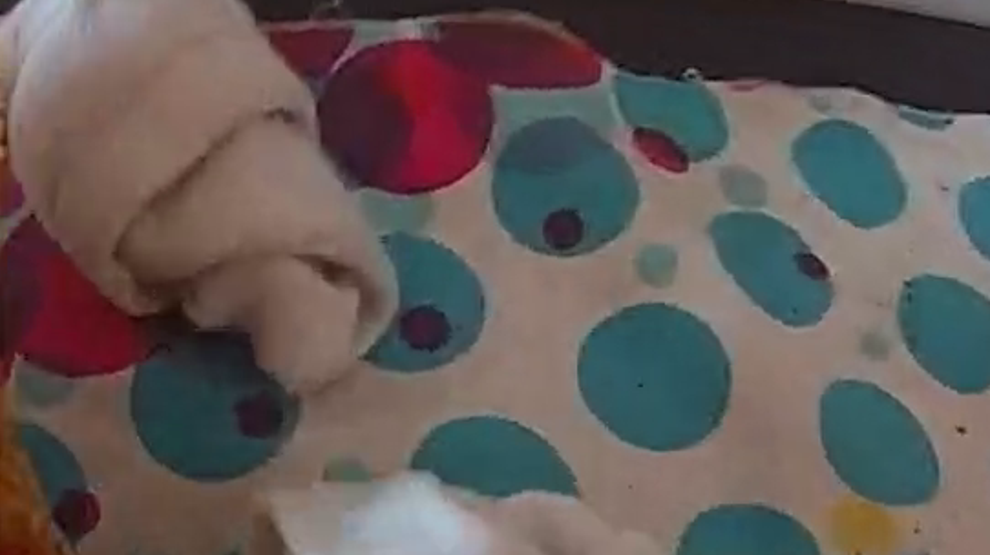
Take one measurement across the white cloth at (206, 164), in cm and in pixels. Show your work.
Physical size: about 3.8 cm
Edge pixels: (76, 264), (306, 90)
Apparent size = sqrt((306 - 76)^2 + (264 - 90)^2) = 288 px
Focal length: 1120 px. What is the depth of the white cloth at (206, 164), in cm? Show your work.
Distance = focal length * physical size / apparent size = 1120 * 3.8 / 288 = 14.8 cm
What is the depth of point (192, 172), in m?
0.14
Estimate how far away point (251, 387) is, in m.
0.16
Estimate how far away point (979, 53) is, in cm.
23.9
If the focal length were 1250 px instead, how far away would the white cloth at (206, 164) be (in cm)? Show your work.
Distance = focal length * physical size / apparent size = 1250 * 3.8 / 288 = 16.5 cm
